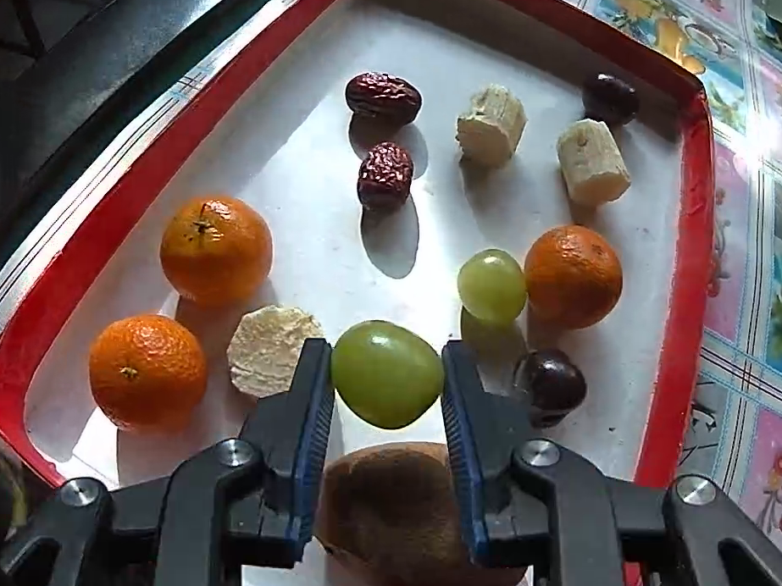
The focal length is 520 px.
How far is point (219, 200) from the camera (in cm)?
16.0
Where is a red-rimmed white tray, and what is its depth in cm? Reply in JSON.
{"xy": [267, 134], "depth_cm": 21.2}
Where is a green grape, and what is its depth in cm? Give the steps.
Pixel: (385, 371)
Edge pixels: (345, 332), (424, 411)
Apparent size = sqrt((424 - 345)**2 + (411 - 332)**2) = 112 px
Real size ~ 2.5 cm
Distance from the camera = focal length * real size / apparent size = 520 * 2.5 / 112 = 11.6 cm
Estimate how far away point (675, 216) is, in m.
0.222
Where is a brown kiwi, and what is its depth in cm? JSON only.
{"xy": [390, 505], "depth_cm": 11.3}
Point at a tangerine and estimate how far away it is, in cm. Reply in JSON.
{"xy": [573, 272], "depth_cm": 16.4}
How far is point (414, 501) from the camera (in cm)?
11.3
